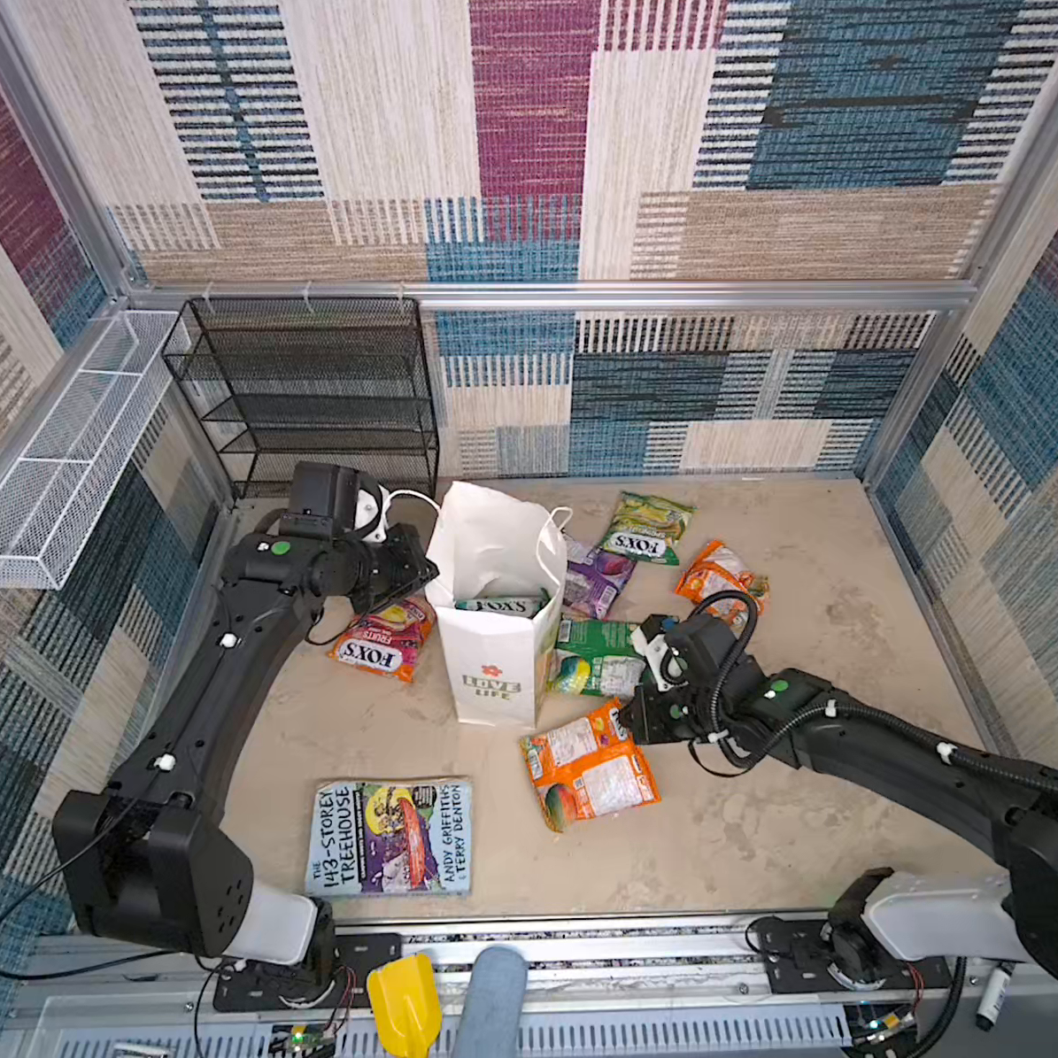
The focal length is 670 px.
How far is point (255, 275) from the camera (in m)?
0.955
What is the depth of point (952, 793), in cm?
48.7
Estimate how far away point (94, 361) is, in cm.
84.8
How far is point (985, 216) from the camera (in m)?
0.922
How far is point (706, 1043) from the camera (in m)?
0.708
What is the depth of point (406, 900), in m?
0.788
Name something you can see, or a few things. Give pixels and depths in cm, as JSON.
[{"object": "yellow green Fox's candy bag", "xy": [642, 528], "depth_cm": 112.4}, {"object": "purple berries candy bag", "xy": [596, 578], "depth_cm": 106.9}, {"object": "yellow plastic scoop", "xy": [407, 1011], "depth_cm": 71.5}, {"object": "treehouse paperback book", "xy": [368, 838], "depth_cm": 81.3}, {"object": "black wire shelf rack", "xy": [279, 384], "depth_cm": 110.5}, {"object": "grey cylinder roll", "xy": [491, 1015], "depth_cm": 68.9}]
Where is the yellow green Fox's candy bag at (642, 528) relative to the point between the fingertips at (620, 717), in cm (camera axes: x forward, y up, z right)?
26.9, 24.9, 7.5
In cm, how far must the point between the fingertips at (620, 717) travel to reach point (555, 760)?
10.0
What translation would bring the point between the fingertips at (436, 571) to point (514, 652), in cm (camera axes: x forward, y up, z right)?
-2.8, -9.2, 9.5
